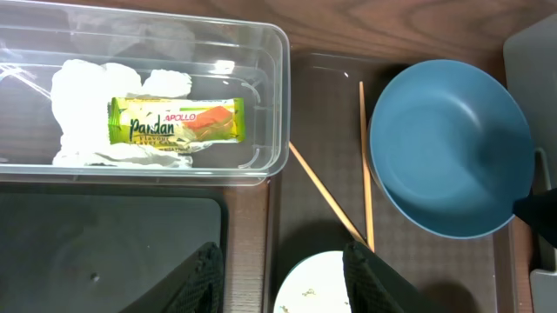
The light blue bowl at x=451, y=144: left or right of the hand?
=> Right for the light blue bowl at x=451, y=144.
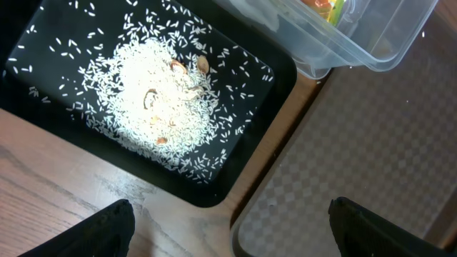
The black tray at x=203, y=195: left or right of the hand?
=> Left for the black tray at x=203, y=195.
